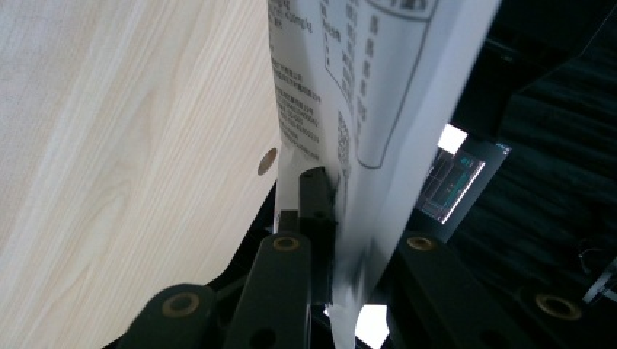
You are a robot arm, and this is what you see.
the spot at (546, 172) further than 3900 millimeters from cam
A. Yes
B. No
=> B
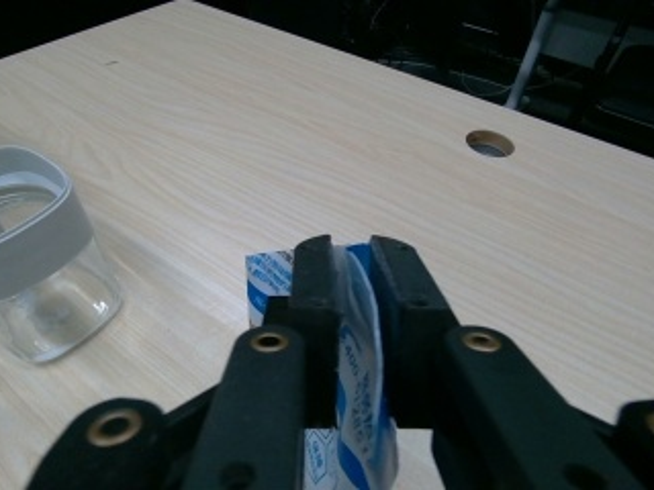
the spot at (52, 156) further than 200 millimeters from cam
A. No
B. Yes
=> B
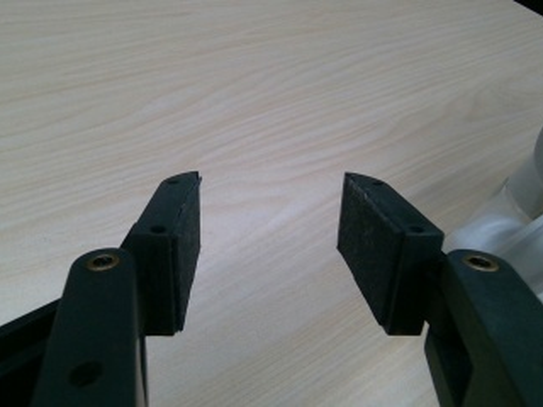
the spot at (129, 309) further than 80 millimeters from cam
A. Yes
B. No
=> B
